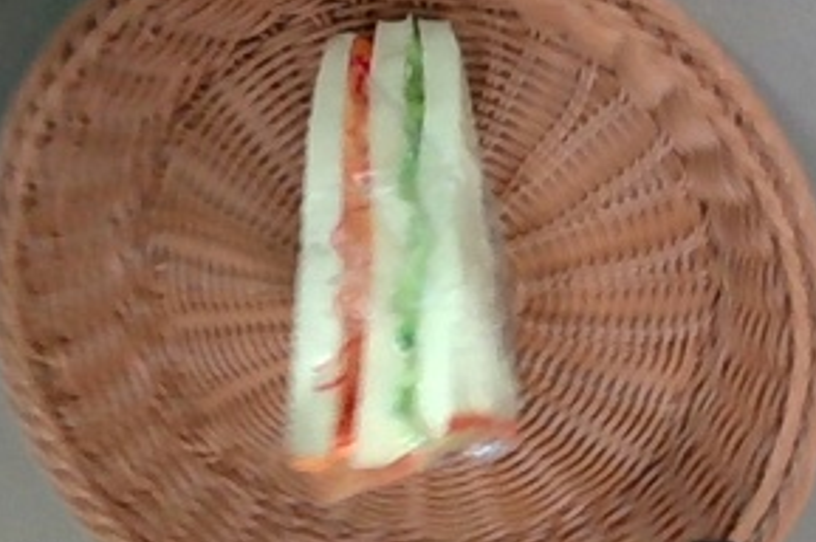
Operator: For my lab report, what is the width of the wrapped triangular sandwich?
Robot: 6.0 cm
Operator: Camera distance of the wrapped triangular sandwich?
Robot: 31.7 cm
